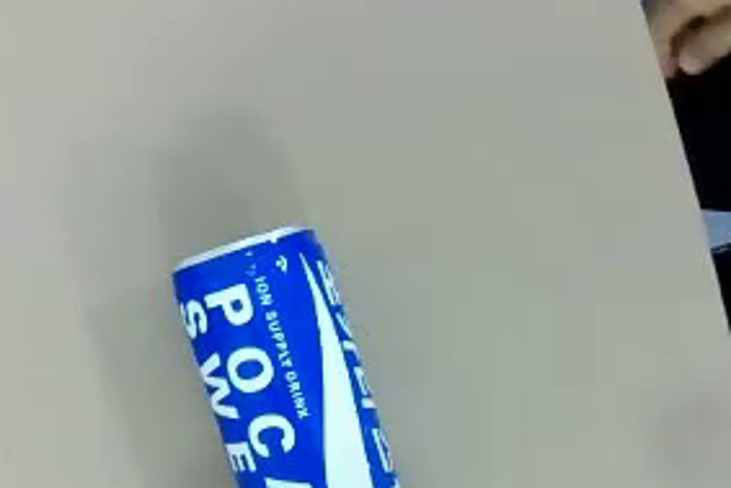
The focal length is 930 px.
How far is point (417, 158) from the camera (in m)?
0.347
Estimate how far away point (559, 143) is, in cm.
36.1
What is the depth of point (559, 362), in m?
0.360
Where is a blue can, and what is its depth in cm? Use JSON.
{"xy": [277, 355], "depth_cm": 27.9}
